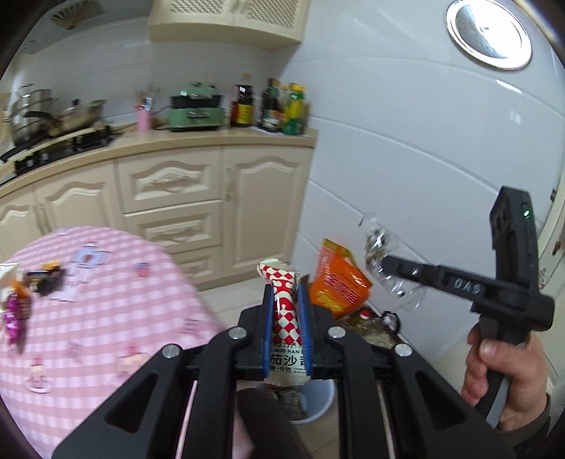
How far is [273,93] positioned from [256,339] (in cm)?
105.6

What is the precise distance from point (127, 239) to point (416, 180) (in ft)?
2.397

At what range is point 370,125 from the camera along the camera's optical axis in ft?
2.138

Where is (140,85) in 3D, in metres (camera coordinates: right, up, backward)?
(-0.786, 0.821, -0.765)

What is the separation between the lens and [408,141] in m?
0.545

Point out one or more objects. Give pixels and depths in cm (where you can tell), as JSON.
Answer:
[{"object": "red-and-white checked sauce sachet", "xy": [284, 307]}, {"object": "pink checked tablecloth", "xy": [117, 311], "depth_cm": 18.7}]

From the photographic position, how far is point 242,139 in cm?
75.4

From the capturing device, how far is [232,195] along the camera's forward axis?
0.868 m

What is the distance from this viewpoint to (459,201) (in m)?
0.449

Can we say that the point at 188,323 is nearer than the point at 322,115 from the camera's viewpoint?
Yes

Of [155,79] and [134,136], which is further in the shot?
[155,79]

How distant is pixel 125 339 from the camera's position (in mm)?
163

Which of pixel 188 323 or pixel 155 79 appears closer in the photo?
pixel 188 323

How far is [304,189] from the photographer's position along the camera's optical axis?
104.1 cm

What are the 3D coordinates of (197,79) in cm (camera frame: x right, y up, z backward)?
(-49.6, 88.6, -92.4)

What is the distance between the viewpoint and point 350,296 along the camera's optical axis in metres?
0.821

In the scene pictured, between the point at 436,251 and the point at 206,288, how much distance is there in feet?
3.448

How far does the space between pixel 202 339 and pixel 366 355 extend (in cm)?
18.1
